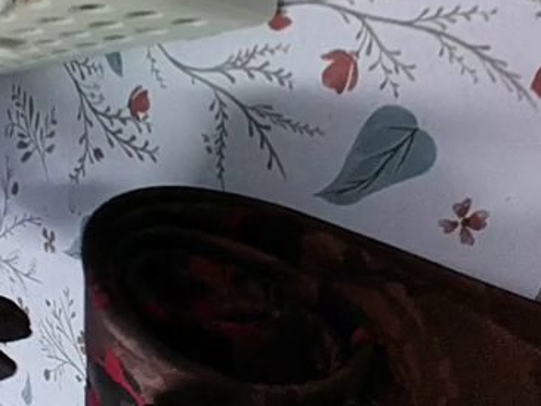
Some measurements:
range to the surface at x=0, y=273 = 250 mm
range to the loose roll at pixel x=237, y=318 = 116 mm
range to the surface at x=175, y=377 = 88 mm
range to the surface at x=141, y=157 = 173 mm
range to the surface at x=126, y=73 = 173 mm
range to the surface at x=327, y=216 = 134 mm
